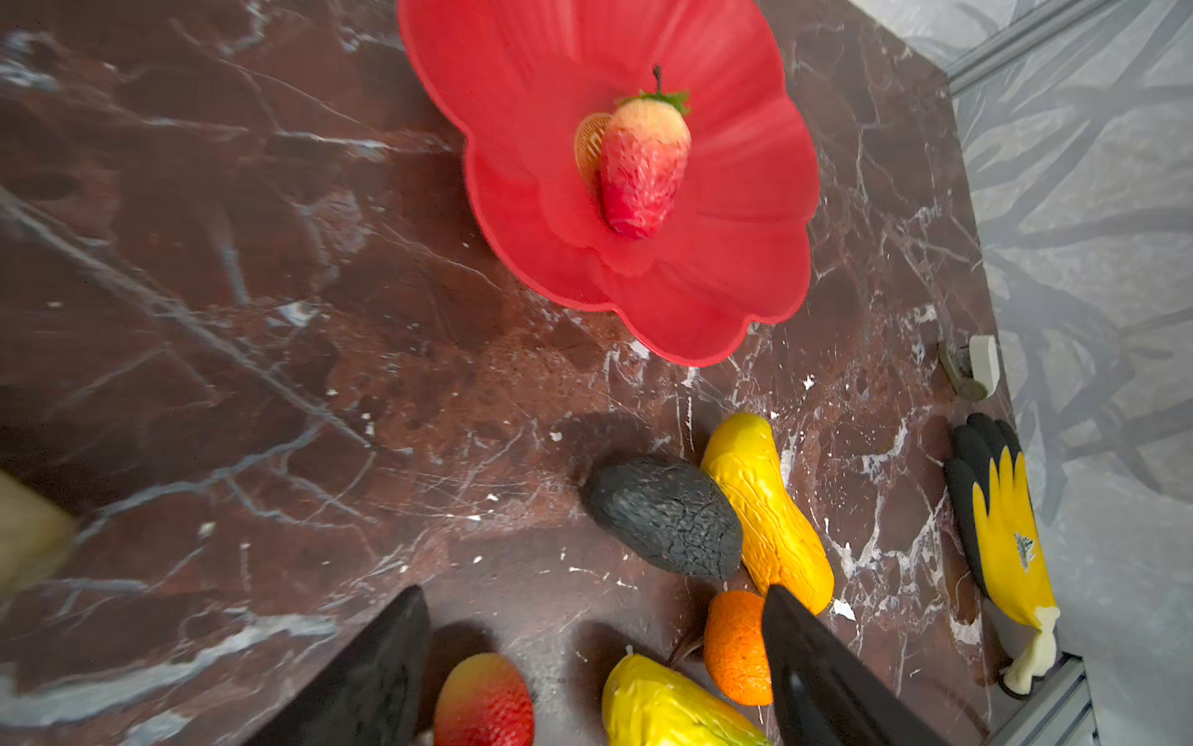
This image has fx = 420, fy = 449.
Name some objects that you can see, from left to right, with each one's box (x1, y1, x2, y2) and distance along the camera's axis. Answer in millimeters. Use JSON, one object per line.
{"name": "red flower-shaped bowl", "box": [398, 0, 819, 366], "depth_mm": 230}
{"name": "red strawberry", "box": [434, 653, 534, 746], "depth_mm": 162}
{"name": "dark green avocado", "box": [582, 456, 743, 580], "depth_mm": 194}
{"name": "red strawberry", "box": [601, 66, 691, 239], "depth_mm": 218}
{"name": "yellow squash", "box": [602, 654, 770, 746], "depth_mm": 185}
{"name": "yellow squash", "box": [702, 413, 834, 614], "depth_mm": 236}
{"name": "orange fruit", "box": [704, 591, 773, 706], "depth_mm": 212}
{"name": "yellow black glove", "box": [944, 413, 1059, 696], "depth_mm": 401}

